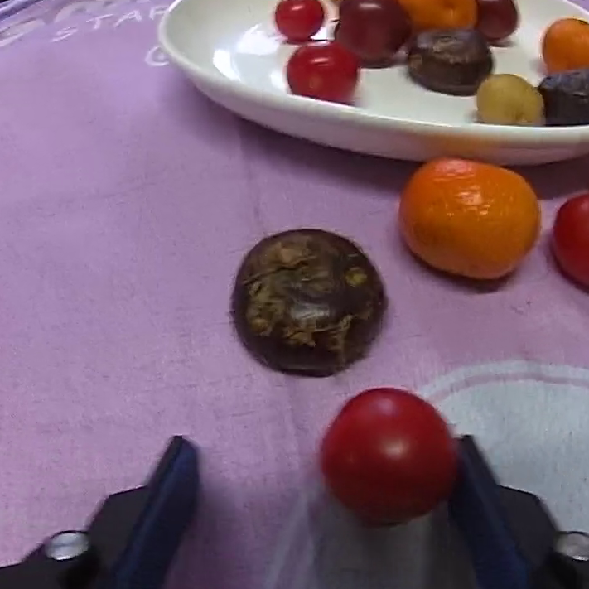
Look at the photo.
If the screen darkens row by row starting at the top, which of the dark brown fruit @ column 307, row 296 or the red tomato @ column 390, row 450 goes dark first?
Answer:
the dark brown fruit
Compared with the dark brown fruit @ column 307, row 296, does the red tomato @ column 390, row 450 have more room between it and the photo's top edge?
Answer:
yes
